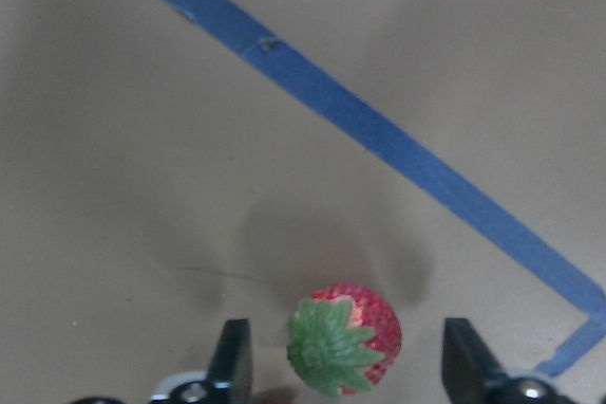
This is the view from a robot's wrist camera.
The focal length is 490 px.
In reality, the strawberry at pixel x=343, y=329 is three centimetres wide.
Seen from the camera, the strawberry at pixel x=343, y=329 lies at a depth of thirteen centimetres.
